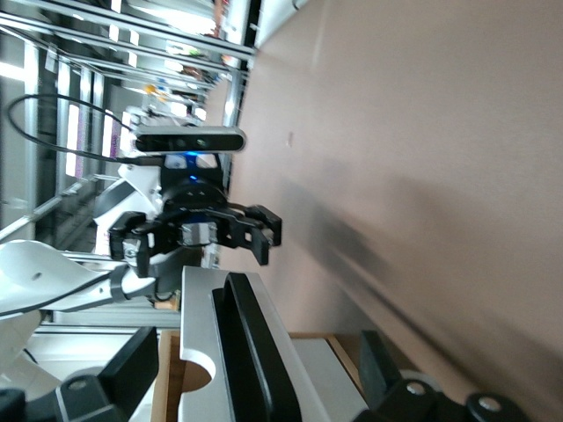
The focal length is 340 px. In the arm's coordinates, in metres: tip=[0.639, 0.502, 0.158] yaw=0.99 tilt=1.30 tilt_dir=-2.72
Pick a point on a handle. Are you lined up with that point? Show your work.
Handle: pixel (256, 352)
Going straight down, the gripper lands at: (505, 338)
Error right in the image ≈ -0.006 m
Error up in the image ≈ -0.006 m
Image right, in the arm's axes = (cos(yaw), sin(yaw)) = (cos(0.99), sin(0.99)) = (0.549, 0.836)
Image up, in the arm's axes = (-sin(yaw), cos(yaw)) = (-0.836, 0.549)
Move = error right · image right + error up · image up = -0.006 · (0.549, 0.836) + (-0.006) · (-0.836, 0.549) = (0.002, -0.008) m
Target = tip + move = (0.639, 0.502) + (0.002, -0.008) = (0.641, 0.494) m
Length of the move = √(0.002² + (-0.008)²) = 0.008 m
Lined up (within 0.02 m)? 0.008 < 0.02, so yes
